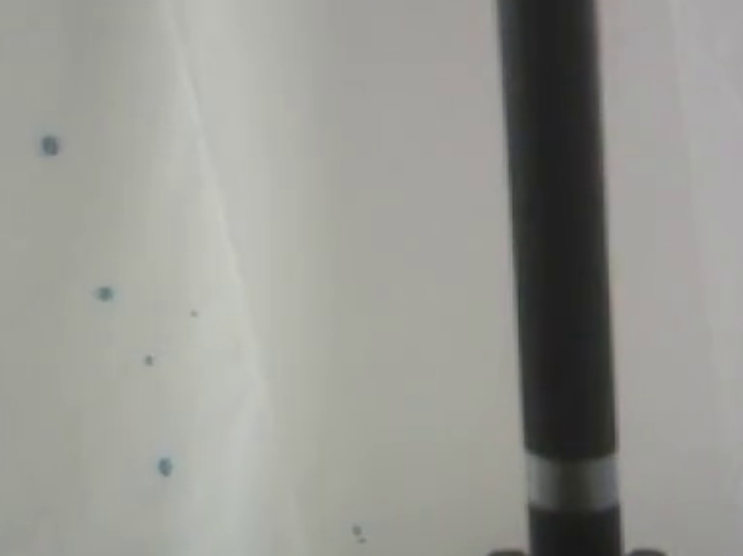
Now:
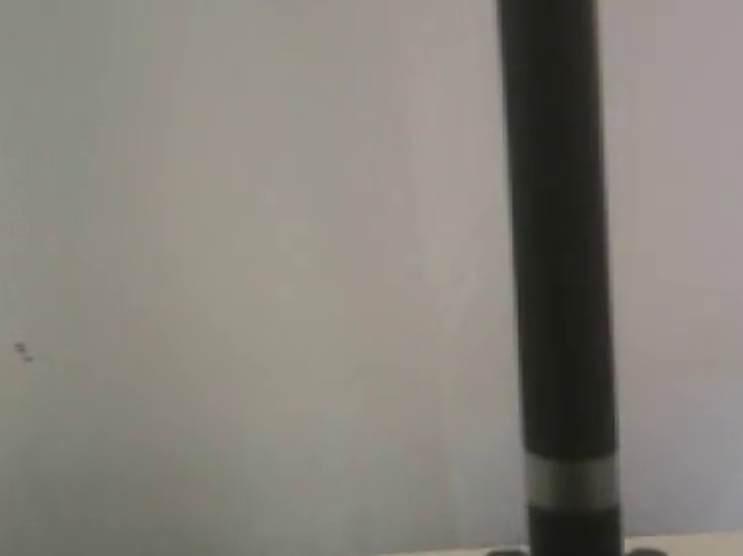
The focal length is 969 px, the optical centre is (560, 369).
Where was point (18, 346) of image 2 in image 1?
[355, 528]
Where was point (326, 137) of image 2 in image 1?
[629, 318]
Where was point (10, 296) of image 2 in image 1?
[347, 487]
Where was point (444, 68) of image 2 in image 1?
[739, 243]
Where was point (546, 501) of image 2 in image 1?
moved
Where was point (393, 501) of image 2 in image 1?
out of view
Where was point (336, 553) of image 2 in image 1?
out of view
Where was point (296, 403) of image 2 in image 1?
out of view
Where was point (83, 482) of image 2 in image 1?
out of view
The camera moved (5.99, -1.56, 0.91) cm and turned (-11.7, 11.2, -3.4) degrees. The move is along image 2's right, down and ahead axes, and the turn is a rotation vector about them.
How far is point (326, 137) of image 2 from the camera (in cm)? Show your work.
Match in image 1: (629, 318)
Lens distortion: small
Without the rotation = (629, 318) rotated by (11.7, -11.2, 3.4) degrees = (447, 112)
Parallax in x = 447 - 326 = 121 px
Pixels from centre = 447 - 560 = -113 px
Depth = (focal length · move right - pixels from centre · move ahead) / parallax = (969 · 5.99 - (-113) · 0.91) / 121 = (5804.31 - (-102.83)) / 121 = 5907.14 / 121 = 48.8 cm
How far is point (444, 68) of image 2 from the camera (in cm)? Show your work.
Match in image 1: (739, 243)
Lens distortion: small
Without the rotation = (739, 243) rotated by (11.7, -11.2, 3.4) degrees = (564, 43)
Parallax in x = 564 - 444 = 120 px
Pixels from centre = 564 - 560 = 4 px
Depth = (focal length · move right - pixels from centre · move ahead) / parallax = (969 · 5.99 - 4 · 0.91) / 120 = (5804.31 - 3.64) / 120 = 5800.67 / 120 = 48.3 cm
